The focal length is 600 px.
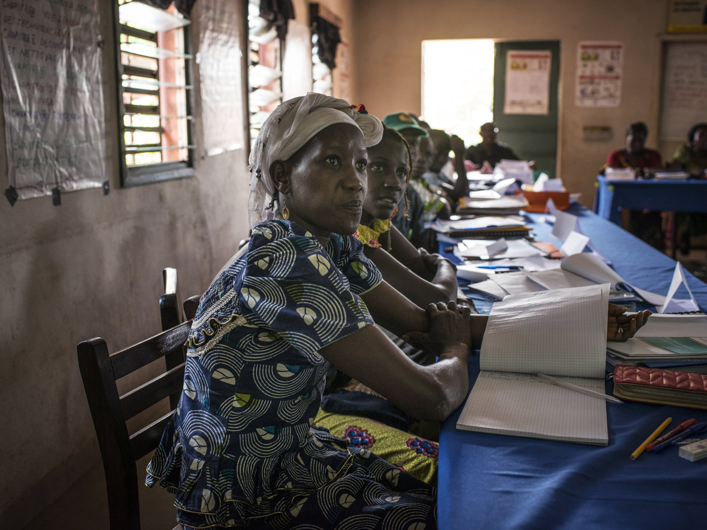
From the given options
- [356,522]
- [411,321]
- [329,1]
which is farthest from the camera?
[329,1]

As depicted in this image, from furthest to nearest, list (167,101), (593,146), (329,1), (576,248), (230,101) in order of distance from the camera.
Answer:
(593,146), (329,1), (230,101), (167,101), (576,248)

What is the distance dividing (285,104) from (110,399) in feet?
2.09

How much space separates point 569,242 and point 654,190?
124 inches

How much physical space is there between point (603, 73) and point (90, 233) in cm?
700

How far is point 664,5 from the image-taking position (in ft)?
23.8

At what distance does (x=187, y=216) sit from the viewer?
324 centimetres

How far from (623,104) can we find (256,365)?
25.3 ft

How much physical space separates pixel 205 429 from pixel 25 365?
1.24m

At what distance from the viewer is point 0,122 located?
5.90 ft

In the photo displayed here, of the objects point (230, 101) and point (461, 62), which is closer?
point (230, 101)

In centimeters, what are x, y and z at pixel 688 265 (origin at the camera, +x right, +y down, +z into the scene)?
(318, 1, 572)

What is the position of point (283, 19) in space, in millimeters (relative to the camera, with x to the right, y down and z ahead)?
(-550, -1926, 4666)

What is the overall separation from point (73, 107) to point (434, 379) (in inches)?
72.6

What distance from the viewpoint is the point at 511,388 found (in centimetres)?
103

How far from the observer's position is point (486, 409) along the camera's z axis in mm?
963

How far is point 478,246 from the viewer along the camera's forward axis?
244 cm

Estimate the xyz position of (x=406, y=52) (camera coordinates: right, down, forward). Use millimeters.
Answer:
(692, -2781, 7813)

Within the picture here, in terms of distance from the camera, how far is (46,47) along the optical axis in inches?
78.9

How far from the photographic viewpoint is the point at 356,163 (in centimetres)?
118

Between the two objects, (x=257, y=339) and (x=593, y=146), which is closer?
(x=257, y=339)

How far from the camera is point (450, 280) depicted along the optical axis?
1.86 meters

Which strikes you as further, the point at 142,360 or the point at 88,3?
the point at 88,3
